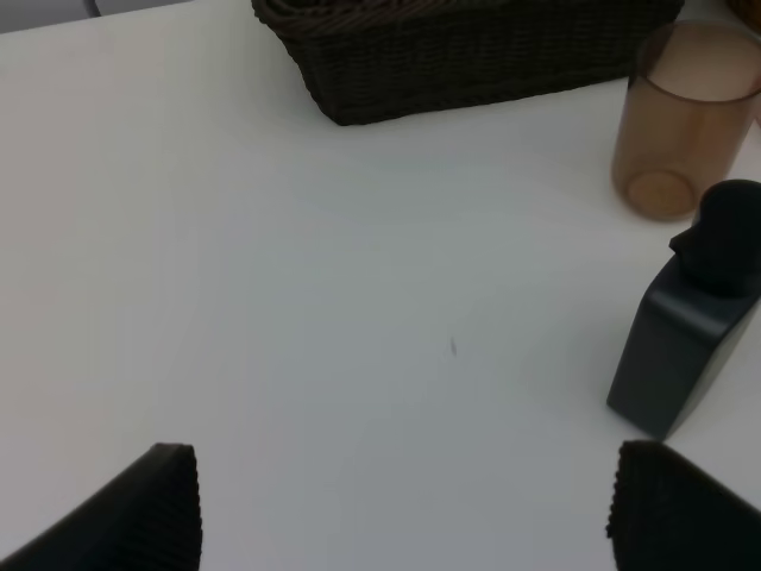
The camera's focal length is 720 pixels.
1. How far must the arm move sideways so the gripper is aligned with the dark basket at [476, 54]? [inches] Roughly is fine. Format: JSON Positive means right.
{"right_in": 2}
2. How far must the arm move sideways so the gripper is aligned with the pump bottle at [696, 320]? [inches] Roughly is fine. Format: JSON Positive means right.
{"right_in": 5}
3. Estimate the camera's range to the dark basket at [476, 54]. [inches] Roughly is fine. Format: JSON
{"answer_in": 18}
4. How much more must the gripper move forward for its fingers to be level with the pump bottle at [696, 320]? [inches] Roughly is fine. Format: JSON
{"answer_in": 6}
